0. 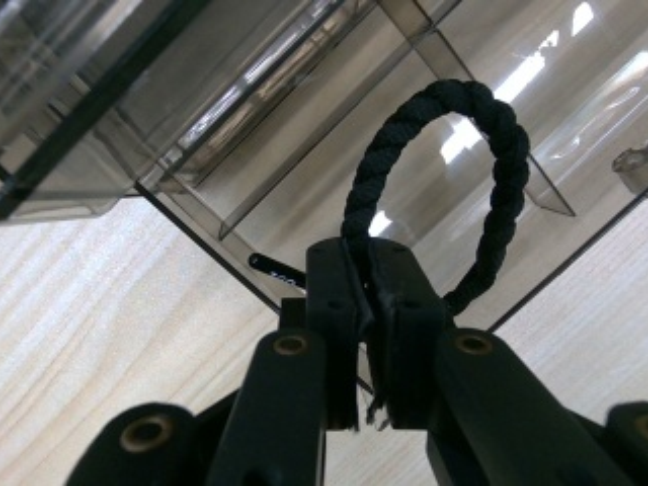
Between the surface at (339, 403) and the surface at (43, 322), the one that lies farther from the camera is the surface at (43, 322).
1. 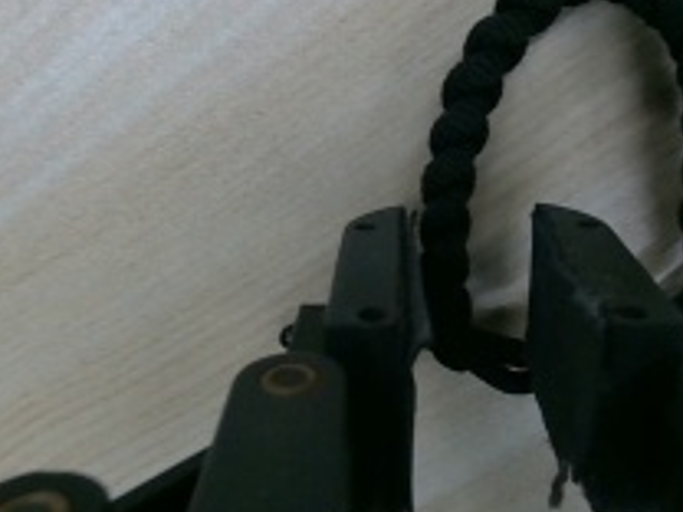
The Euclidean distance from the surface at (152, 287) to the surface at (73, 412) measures 0.028 m.
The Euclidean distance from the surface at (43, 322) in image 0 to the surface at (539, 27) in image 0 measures 0.211 m.
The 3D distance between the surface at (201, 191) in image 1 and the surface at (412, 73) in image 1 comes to 0.039 m.
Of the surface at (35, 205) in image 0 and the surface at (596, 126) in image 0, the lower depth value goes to the surface at (35, 205) in image 0.
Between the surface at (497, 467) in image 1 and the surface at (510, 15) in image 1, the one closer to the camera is the surface at (510, 15) in image 1.
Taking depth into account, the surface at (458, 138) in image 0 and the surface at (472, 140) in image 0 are 0.005 m apart.
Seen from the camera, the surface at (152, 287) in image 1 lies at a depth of 0.123 m.
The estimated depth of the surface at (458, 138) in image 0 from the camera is 0.158 m.
